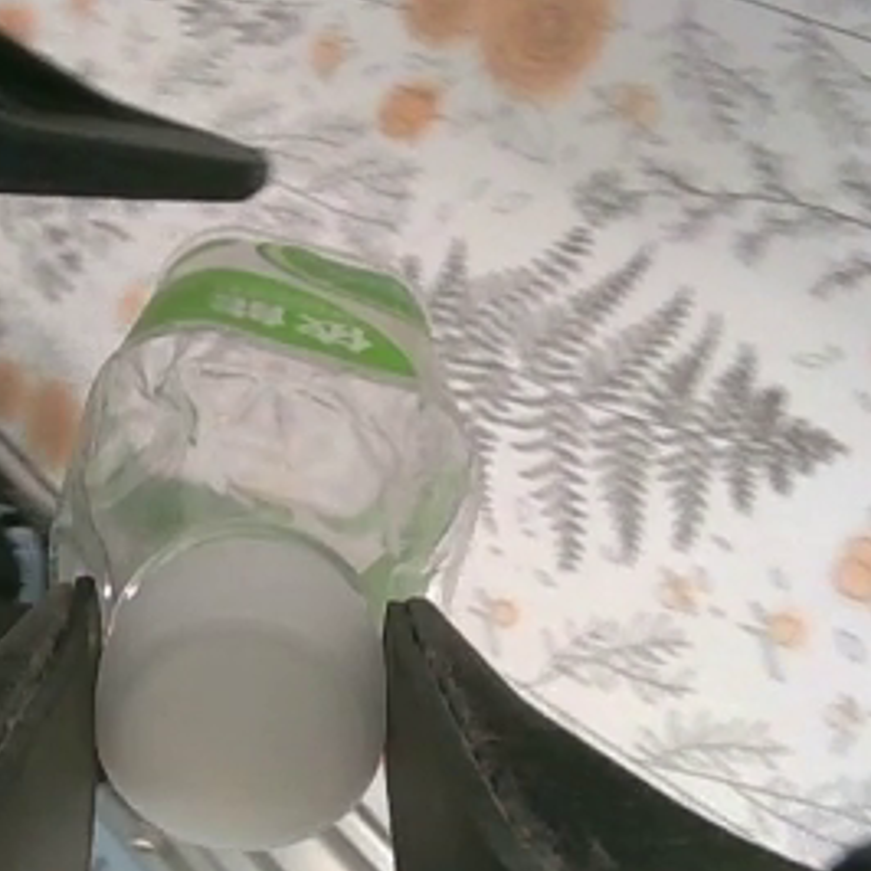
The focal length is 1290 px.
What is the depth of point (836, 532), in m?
0.346
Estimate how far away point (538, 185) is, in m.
0.410
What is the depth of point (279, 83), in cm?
48.4
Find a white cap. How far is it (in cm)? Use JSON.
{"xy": [243, 666], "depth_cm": 13.4}
